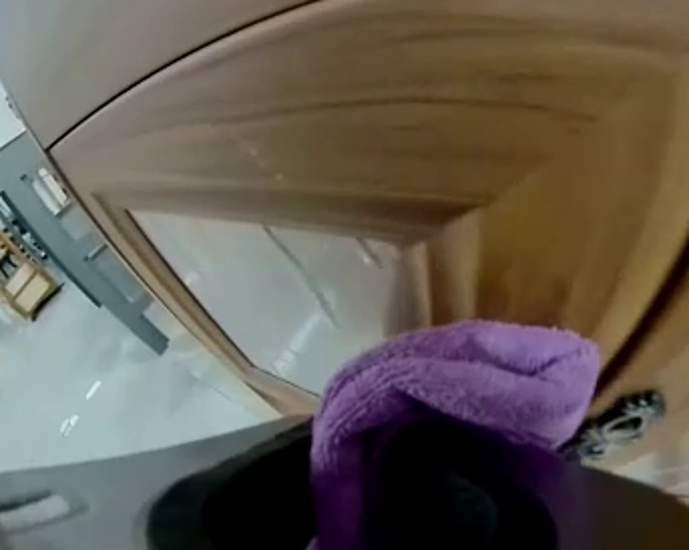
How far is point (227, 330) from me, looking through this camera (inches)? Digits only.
8.8
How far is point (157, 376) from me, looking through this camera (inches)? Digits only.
35.0
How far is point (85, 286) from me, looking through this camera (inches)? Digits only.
27.5
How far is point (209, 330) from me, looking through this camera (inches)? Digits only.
9.8
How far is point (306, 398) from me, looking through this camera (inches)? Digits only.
10.7
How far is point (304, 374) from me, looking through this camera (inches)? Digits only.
8.8
